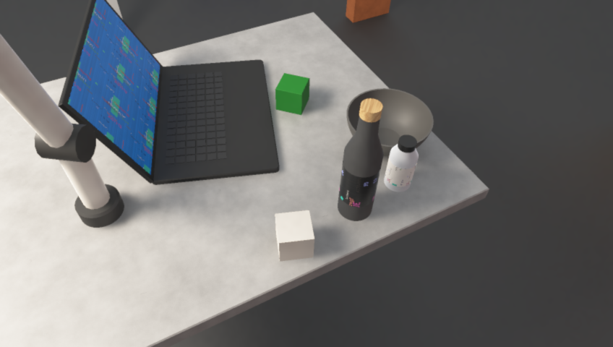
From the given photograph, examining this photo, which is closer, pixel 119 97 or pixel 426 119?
pixel 119 97

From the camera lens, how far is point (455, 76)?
2082 millimetres

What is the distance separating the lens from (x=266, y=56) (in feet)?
3.567

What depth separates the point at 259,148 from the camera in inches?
34.48

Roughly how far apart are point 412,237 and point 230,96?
0.830m

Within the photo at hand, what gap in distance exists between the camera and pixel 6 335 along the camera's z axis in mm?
647

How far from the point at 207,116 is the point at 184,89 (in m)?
0.102

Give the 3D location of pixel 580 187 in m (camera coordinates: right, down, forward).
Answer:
(0.988, 0.051, 1.670)

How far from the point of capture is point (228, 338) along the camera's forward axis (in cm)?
128.5

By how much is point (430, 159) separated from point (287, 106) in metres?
0.304

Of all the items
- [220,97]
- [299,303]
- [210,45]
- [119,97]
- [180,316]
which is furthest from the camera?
[299,303]

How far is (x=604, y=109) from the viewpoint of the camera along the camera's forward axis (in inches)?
76.95

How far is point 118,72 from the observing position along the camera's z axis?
0.843 metres

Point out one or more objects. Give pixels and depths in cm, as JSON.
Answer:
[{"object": "laptop", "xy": [168, 106], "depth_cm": 94.8}, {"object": "bottle", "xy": [401, 164], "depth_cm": 77.6}]

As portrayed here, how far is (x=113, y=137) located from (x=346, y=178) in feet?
1.258

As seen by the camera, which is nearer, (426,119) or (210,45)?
(426,119)

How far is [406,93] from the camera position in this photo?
90.8 cm

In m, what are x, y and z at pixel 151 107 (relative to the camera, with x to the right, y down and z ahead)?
(-0.306, -0.130, 0.913)
